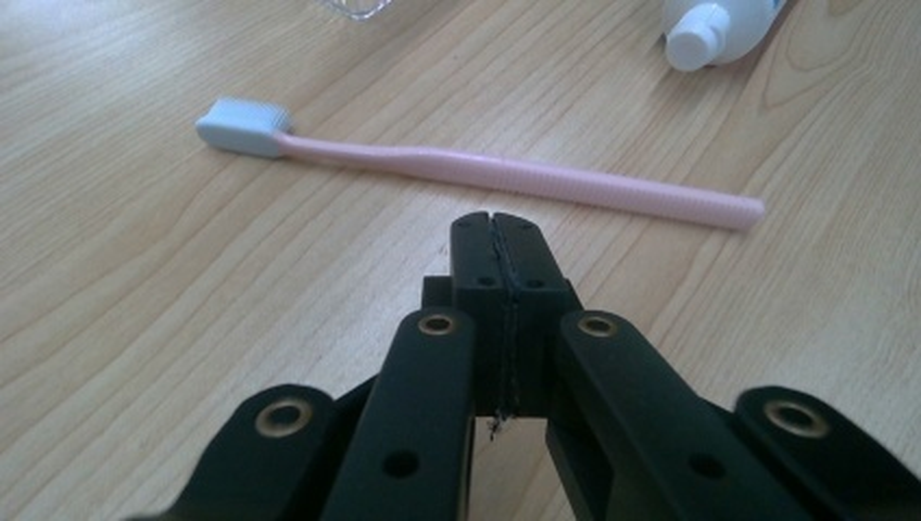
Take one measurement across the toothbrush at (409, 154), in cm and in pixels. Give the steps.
Physical size ≈ 18.7 cm
Edge pixels: (199, 119), (763, 213)
Size in the image = √((763 - 199)² + (213 - 119)²) = 572 px
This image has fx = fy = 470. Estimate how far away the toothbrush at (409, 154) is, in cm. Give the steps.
Depth = focal length × physical size / size in the image = 470 × 18.7 / 572 = 15.4 cm
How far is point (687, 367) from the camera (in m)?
0.140
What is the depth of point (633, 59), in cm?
19.1
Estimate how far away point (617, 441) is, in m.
0.057
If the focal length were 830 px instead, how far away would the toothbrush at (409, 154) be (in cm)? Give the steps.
Depth = focal length × physical size / size in the image = 830 × 18.7 / 572 = 27.1 cm
